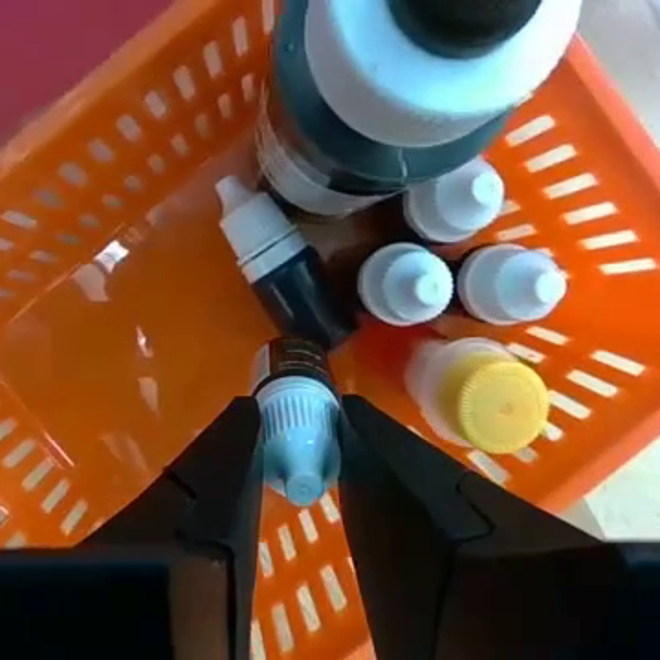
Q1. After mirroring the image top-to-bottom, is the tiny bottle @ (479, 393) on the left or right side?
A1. Right.

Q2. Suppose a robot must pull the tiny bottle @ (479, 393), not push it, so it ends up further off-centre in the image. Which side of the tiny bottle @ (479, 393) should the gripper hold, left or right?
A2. Right.

